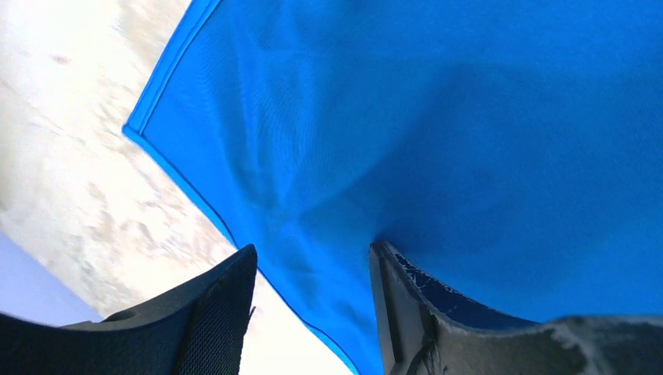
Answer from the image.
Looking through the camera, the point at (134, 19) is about 14.1 cm away.
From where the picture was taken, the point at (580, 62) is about 9.1 cm away.
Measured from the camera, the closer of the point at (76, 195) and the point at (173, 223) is the point at (173, 223).
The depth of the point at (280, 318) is 21.6 cm.
